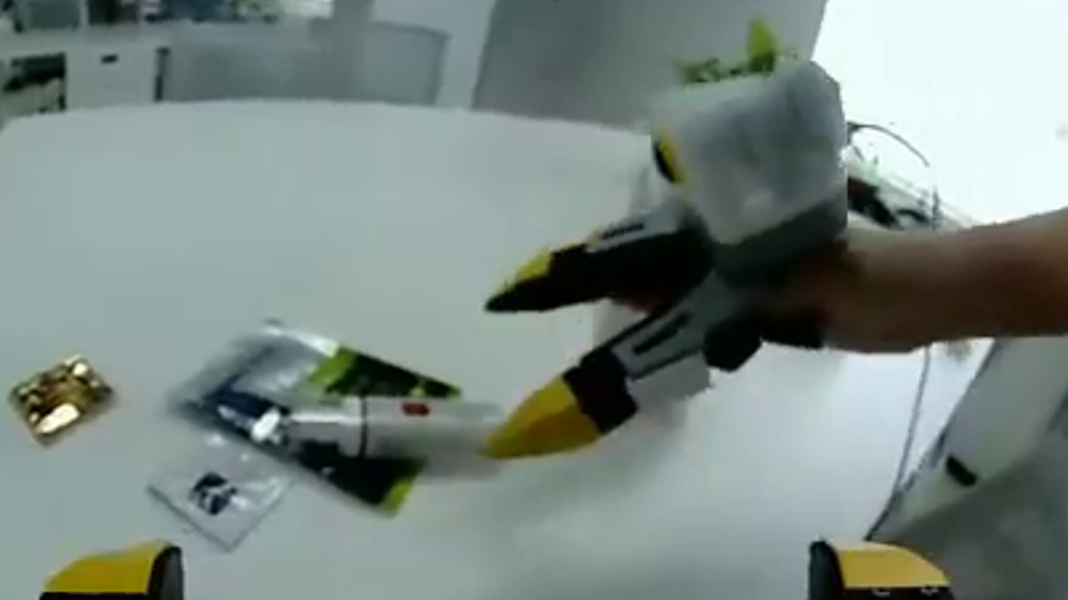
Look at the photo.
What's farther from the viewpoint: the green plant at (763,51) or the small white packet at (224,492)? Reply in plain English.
That's the green plant.
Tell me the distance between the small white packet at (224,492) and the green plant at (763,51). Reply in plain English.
Somewhere around 113.6 cm.
